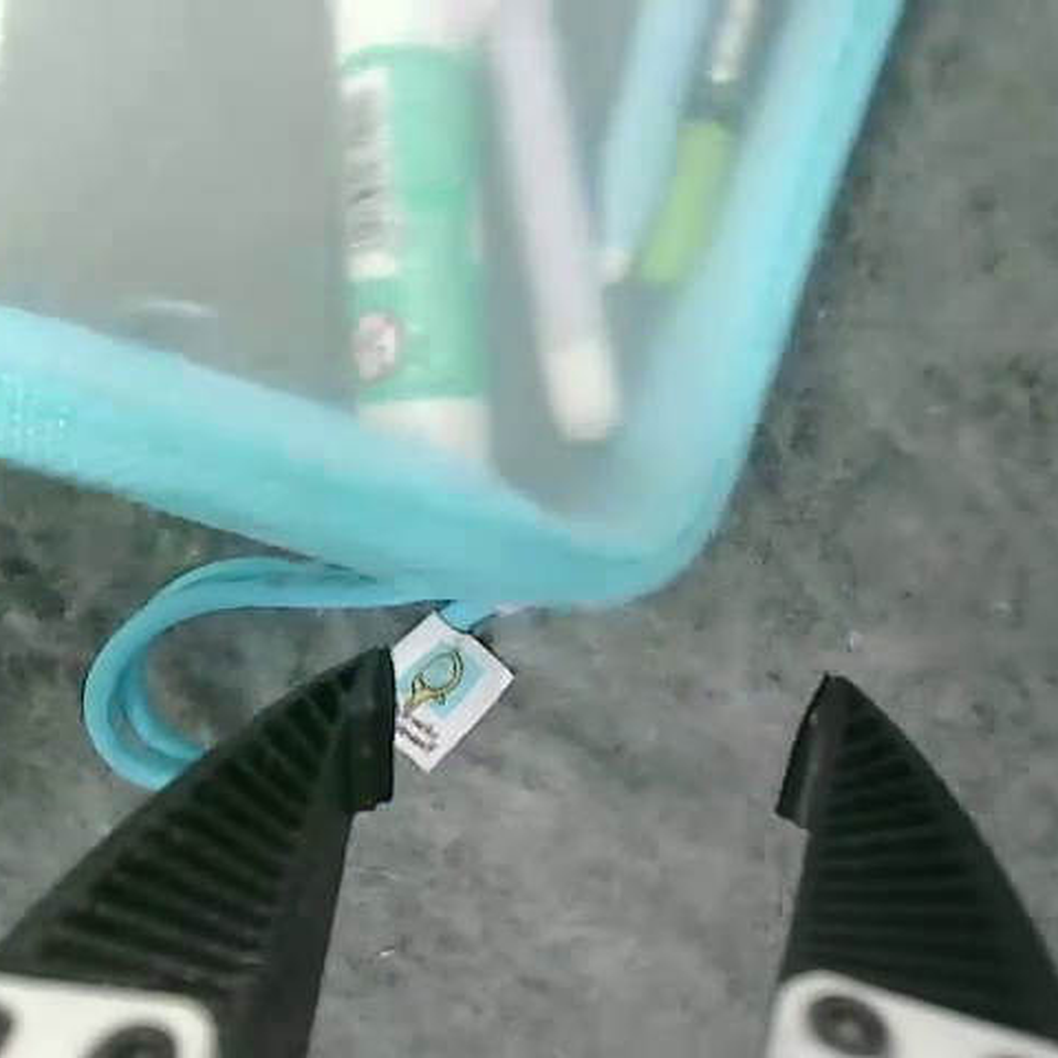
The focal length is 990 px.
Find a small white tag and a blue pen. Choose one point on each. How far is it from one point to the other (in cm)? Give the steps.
Small white tag: at (452, 677), depth ≈ 21.5 cm
Blue pen: at (638, 148), depth ≈ 18.2 cm
Difference in the image plane ≈ 10.7 cm
Depth difference = 21.5 − 18.2 = 3.3 cm
Distance = √(difference in the image plane² + depth difference²) = √(10.7² + 3.3²) = 11.2 cm
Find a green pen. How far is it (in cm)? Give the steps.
Position in the image: (741, 31)
Opposite edges: (682, 132), (735, 148)
Apparent size = √((735 − 682)² + (148 − 132)²) = 55 px
Actual size ≈ 1.0 cm
Depth = focal length × actual size ÷ apparent size = 990 × 1.0 ÷ 55 = 18.0 cm
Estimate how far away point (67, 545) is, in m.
0.204
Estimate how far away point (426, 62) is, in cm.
17.3
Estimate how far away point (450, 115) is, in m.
0.175
